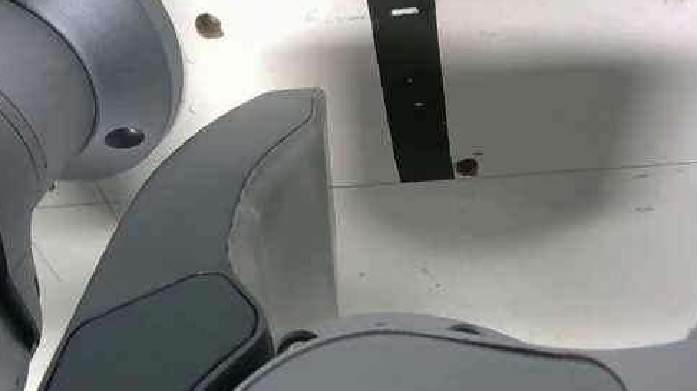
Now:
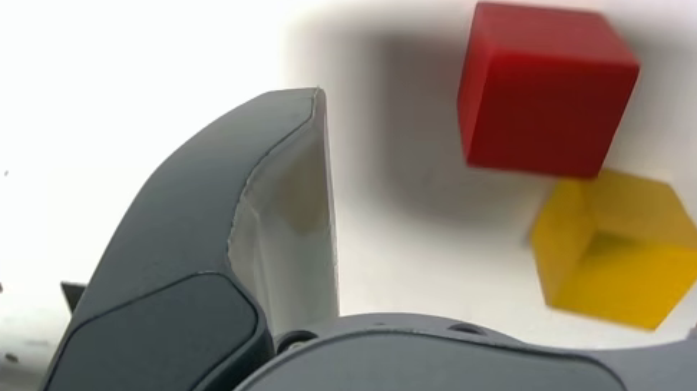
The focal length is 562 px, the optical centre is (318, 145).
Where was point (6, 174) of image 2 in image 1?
out of view
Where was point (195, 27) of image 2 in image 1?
out of view
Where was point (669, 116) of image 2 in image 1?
out of view
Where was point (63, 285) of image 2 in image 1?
out of view
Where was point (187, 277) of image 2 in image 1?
on the gripper
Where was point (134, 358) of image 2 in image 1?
on the gripper
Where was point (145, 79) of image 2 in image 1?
out of view
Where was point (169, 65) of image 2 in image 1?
out of view
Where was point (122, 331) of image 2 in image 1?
on the gripper
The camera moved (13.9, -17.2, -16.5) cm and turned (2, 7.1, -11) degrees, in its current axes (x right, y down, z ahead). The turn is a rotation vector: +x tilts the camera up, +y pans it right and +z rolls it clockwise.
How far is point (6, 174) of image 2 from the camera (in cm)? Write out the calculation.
Match in image 1: out of view, so can't triangulate
Estimated depth ≈ 25.6 cm
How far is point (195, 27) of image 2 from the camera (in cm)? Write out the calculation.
Match in image 1: out of view, so can't triangulate
Estimated depth ≈ 20.3 cm
